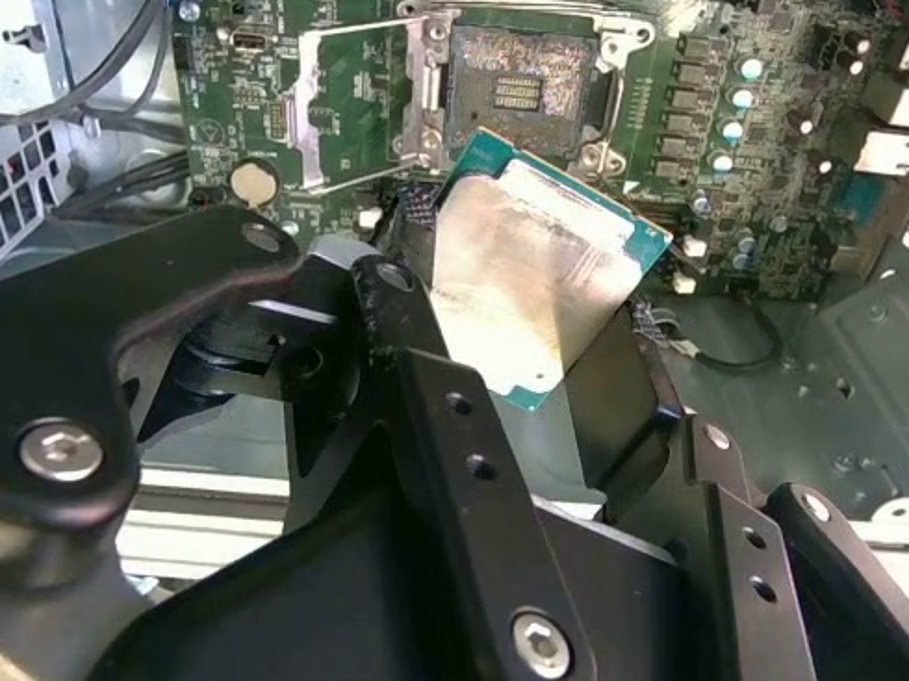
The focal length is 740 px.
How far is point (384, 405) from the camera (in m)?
0.089
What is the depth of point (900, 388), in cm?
26.4
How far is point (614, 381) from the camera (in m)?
0.140
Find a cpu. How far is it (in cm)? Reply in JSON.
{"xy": [527, 266], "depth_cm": 14.5}
